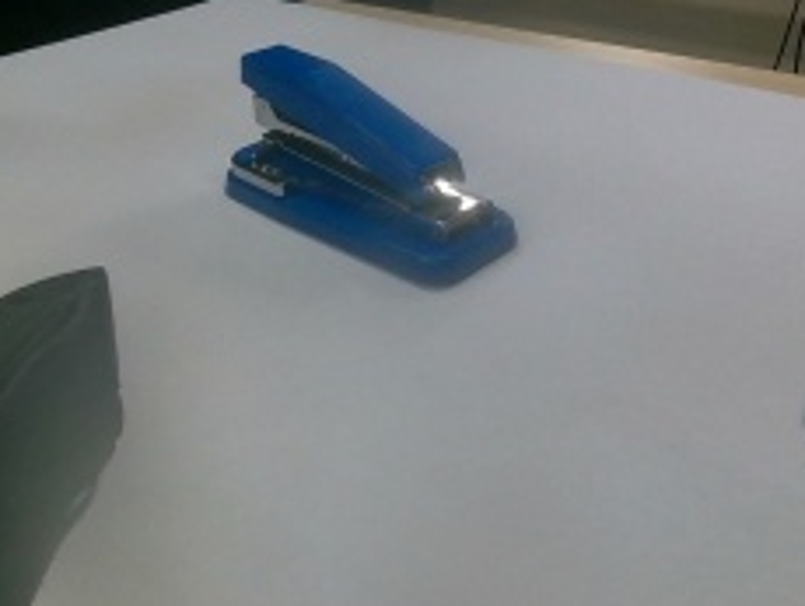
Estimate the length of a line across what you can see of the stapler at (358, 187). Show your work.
Actual size: about 5.8 cm
Endpoints: (331, 243), (398, 108)
Size in pixels = sqrt((398 - 331)^2 + (243 - 108)^2) = 151 px
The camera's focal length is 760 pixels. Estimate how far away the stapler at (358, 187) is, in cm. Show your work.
Distance from the camera = focal length * actual size / size in pixels = 760 * 5.8 / 151 = 29.2 cm
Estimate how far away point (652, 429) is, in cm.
20.4
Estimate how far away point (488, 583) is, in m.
0.167
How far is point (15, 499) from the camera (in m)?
0.063
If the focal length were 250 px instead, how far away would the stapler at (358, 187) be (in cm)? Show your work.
Distance from the camera = focal length * actual size / size in pixels = 250 * 5.8 / 151 = 9.6 cm
